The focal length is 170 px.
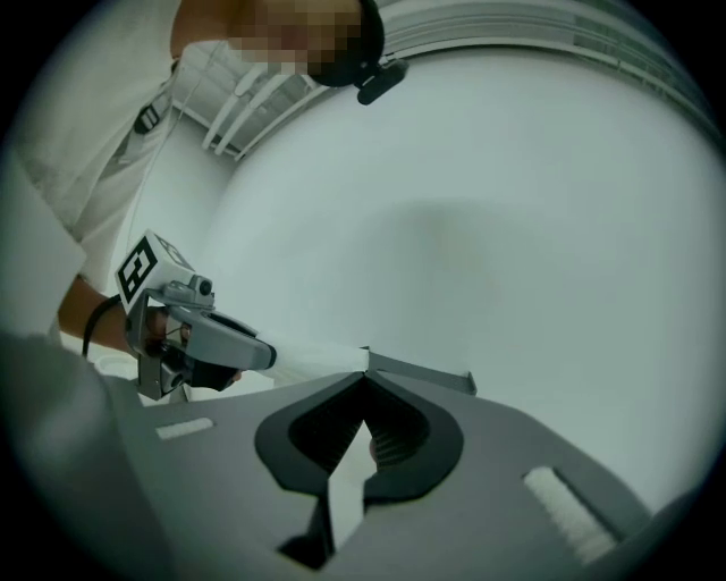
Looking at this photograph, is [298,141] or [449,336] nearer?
[449,336]

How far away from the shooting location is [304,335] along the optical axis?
1.229 feet

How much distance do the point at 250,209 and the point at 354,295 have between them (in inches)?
33.93

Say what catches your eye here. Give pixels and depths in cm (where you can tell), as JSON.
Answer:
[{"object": "holder", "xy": [421, 375]}, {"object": "toilet paper roll", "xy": [322, 361], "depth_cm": 15.2}]

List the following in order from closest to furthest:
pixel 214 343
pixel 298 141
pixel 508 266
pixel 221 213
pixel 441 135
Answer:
1. pixel 214 343
2. pixel 508 266
3. pixel 441 135
4. pixel 298 141
5. pixel 221 213

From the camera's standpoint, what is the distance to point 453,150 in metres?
0.296

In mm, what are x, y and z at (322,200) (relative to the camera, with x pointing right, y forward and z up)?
(-120, 457, 252)

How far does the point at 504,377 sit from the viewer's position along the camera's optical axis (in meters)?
0.186

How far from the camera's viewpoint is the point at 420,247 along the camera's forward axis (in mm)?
290

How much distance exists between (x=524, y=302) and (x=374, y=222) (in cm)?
30.4

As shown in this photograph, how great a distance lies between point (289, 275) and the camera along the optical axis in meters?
0.448

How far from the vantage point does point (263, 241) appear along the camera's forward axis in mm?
583

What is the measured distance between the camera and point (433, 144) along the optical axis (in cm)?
32.2

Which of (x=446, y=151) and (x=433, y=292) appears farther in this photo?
(x=446, y=151)

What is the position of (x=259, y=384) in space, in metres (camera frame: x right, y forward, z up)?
(-0.319, 0.433, -0.293)

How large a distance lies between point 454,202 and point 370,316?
0.854ft

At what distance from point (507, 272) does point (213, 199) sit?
269.4 centimetres

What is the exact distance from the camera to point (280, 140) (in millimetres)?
940
